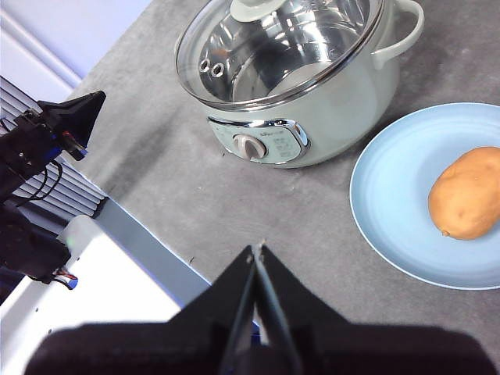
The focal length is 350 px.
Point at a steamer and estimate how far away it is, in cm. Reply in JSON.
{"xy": [312, 124], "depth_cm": 36.3}
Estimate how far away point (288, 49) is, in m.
0.500
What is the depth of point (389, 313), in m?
0.339
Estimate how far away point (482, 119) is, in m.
0.373
